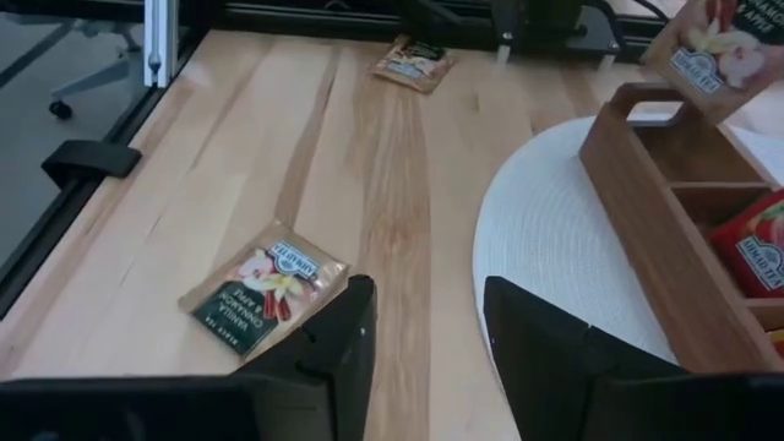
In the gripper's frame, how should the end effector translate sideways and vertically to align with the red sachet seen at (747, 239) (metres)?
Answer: right by 0.203 / down by 0.037
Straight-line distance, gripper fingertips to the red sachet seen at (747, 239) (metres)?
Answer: 0.240
